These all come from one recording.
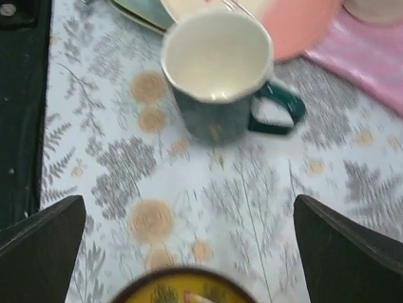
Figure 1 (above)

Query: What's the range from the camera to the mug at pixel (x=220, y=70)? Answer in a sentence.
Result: It's roughly 28.2 cm from the lens.
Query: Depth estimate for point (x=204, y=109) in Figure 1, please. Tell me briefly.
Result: About 27.8 cm.
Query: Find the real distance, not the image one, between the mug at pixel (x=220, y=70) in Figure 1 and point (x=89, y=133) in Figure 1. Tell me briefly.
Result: Roughly 17.2 cm.
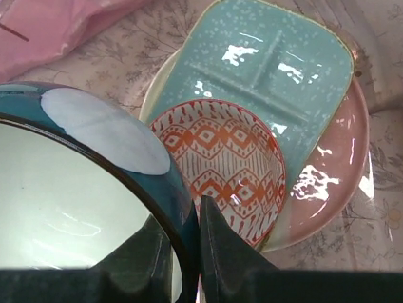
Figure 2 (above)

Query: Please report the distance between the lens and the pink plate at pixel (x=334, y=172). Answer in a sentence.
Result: I'd say 32.7 cm.
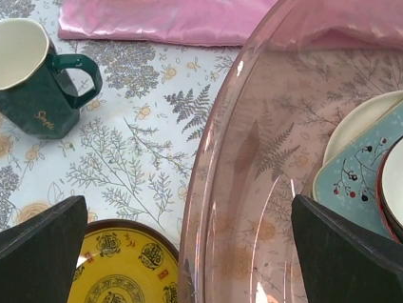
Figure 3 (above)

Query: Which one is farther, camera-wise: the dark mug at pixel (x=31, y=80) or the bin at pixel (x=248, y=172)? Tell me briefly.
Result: Looks like the bin.
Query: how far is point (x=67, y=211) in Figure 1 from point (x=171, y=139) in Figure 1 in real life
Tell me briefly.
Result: 25.4 cm
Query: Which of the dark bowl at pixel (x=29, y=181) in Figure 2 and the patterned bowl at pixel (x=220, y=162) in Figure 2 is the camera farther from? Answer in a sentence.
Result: My answer is the patterned bowl.
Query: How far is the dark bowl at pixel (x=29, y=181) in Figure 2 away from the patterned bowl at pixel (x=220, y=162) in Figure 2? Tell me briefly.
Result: Estimated: 18.7 cm.
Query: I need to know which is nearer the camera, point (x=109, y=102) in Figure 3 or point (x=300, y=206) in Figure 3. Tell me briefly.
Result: Going with point (x=300, y=206) in Figure 3.
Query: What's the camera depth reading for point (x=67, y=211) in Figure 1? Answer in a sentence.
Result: It's roughly 12.6 cm from the lens.
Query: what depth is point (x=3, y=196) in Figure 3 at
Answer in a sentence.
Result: The camera is 38.5 cm from point (x=3, y=196) in Figure 3.
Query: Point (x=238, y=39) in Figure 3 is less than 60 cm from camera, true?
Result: yes
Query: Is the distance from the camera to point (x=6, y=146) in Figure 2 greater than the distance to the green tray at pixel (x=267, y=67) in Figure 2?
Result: no
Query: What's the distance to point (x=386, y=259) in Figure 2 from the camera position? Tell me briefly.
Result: Around 32.0 cm.
